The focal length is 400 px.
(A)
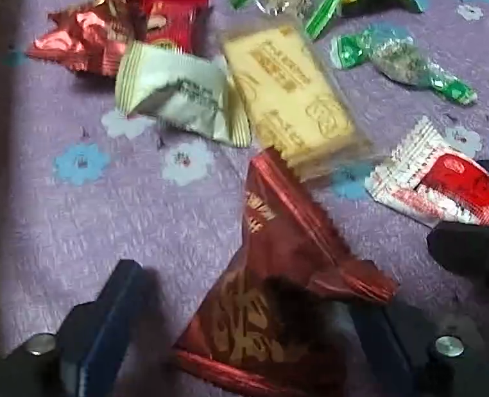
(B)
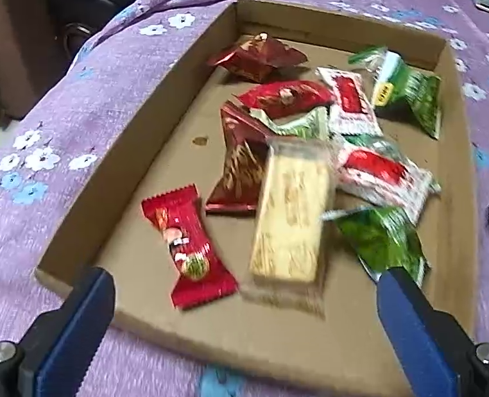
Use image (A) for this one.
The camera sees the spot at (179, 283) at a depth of 0.124m.
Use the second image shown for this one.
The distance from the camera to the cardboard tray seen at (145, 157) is 0.254m.
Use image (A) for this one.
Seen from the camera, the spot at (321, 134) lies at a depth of 0.140m.
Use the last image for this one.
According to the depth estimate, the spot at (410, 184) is 0.219m from the camera.
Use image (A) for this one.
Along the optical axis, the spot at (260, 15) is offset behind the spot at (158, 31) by 0.031m.
